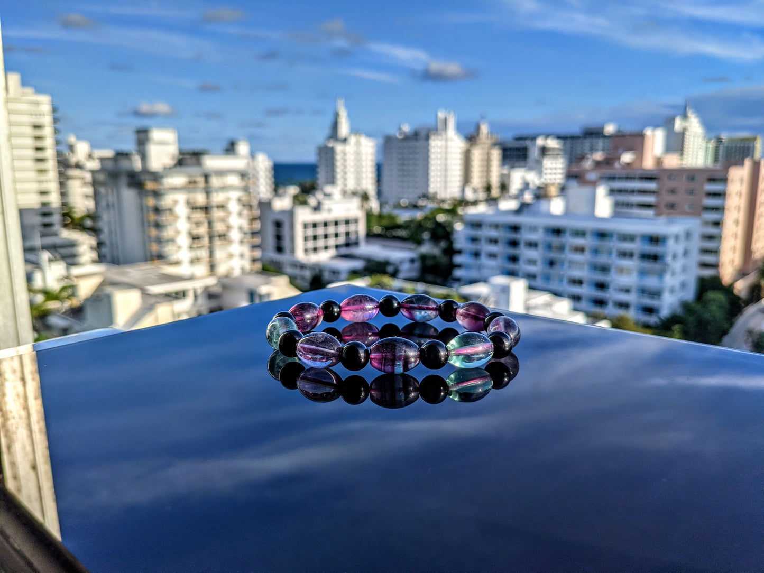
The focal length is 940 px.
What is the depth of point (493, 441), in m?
0.206
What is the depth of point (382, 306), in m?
0.304
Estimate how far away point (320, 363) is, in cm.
25.1
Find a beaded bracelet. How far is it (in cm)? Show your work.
Position in the image: (392, 347)
Endpoints: (266, 333), (518, 335)
Span in the image = sqrt((518 - 266)^2 + (335 - 333)^2) = 252 px
Real span: about 7.0 cm
Distance = focal length * real span / span in the image = 940 * 7.0 / 252 = 26.1 cm
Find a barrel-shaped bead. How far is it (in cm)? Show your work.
Position in the image: (394, 355)
Endpoints: (369, 356), (419, 354)
Span in the image = sqrt((419 - 369)^2 + (356 - 354)^2) = 50 px
Real span: about 1.3 cm
Distance = focal length * real span / span in the image = 940 * 1.3 / 50 = 24.4 cm
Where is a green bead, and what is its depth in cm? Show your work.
Position in the image: (470, 350)
Endpoints: (448, 353), (493, 346)
Span in the image = sqrt((493 - 448)^2 + (353 - 346)^2) = 46 px
Real span: about 1.2 cm
Distance = focal length * real span / span in the image = 940 * 1.2 / 46 = 24.5 cm
